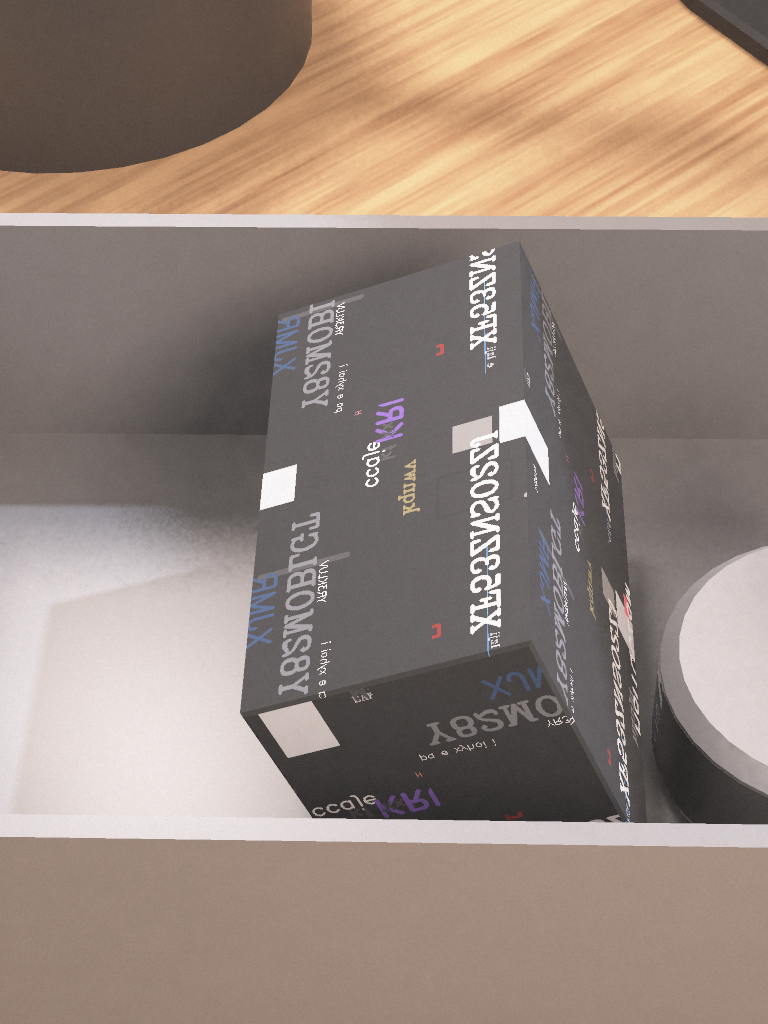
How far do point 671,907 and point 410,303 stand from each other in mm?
161

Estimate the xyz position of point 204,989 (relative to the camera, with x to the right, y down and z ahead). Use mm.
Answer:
(-37, 100, 451)

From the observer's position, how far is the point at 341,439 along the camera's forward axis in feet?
1.596

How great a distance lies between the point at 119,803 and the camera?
512 millimetres

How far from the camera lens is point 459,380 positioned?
0.484m

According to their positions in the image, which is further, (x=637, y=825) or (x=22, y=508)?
(x=22, y=508)

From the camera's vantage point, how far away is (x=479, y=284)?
0.506 m

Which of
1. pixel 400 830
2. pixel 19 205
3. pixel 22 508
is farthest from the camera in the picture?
pixel 19 205

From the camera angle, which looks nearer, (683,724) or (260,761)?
(683,724)

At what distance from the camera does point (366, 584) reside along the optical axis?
450 millimetres

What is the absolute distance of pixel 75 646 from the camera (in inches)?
21.59

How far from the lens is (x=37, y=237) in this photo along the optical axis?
1.832 ft

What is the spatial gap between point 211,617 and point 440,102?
0.246m

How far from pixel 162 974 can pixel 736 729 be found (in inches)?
5.40

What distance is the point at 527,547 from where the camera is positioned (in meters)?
0.439

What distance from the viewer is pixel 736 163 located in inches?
27.55

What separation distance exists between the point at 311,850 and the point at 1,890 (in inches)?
2.51

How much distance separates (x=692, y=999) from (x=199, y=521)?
0.655 feet

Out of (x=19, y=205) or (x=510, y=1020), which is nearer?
(x=510, y=1020)

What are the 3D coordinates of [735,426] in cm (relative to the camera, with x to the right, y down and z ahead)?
(9.7, -2.4, 59.8)

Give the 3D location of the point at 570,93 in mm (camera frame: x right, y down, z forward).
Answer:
(63, -141, 730)

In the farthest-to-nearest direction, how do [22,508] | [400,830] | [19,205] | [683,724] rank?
[19,205] → [22,508] → [683,724] → [400,830]
